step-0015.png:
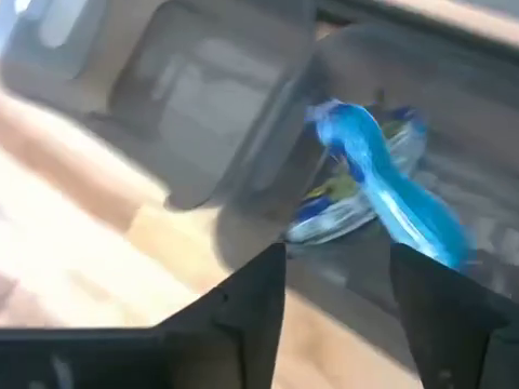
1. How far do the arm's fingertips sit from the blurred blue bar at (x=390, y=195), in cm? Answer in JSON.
{"result_cm": 8.7}
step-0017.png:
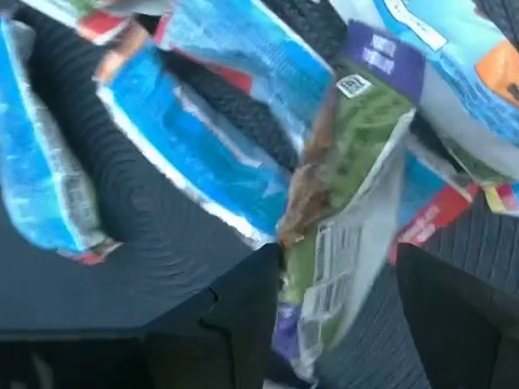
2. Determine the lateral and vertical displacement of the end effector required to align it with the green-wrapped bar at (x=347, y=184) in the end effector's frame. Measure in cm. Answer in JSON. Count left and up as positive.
{"left_cm": -0.1, "up_cm": 2.6}
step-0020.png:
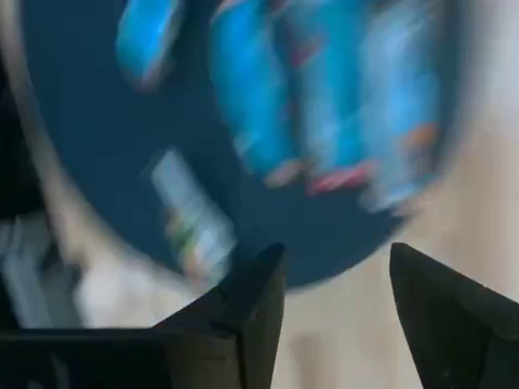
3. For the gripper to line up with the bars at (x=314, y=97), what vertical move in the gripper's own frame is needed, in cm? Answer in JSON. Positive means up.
{"up_cm": 3.6}
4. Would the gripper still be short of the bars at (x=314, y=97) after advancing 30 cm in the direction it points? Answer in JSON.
{"result": false}
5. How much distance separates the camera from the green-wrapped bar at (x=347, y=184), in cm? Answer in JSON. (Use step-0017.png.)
{"result_cm": 9.5}
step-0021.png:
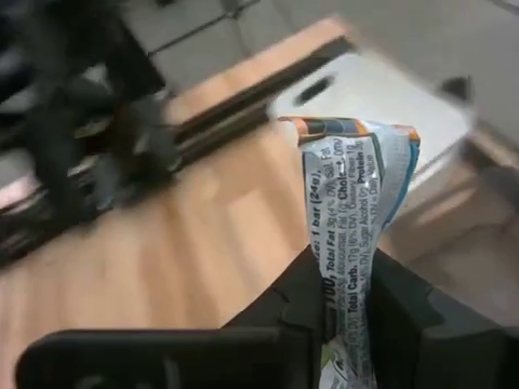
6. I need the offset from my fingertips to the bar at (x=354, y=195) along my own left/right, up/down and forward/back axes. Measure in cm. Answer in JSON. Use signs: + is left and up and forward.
{"left_cm": -0.1, "up_cm": 2.7, "forward_cm": -1.8}
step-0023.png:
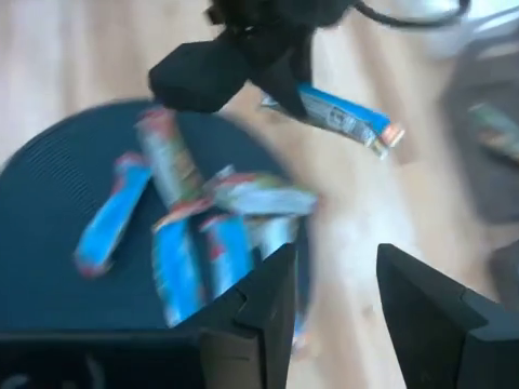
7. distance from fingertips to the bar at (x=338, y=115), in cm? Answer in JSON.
{"result_cm": 19.0}
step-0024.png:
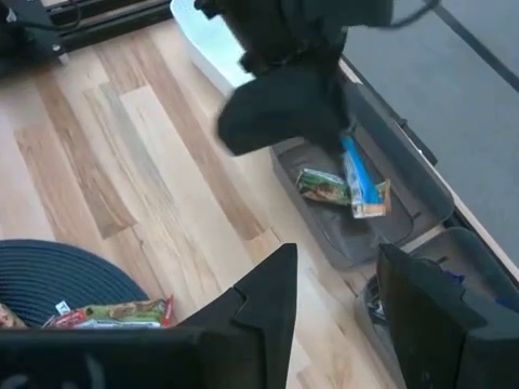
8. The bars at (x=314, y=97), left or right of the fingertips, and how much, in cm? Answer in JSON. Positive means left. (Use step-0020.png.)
{"left_cm": 0.6}
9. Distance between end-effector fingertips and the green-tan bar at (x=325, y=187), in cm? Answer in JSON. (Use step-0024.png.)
{"result_cm": 31.6}
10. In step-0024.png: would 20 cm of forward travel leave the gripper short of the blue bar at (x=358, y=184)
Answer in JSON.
{"result": true}
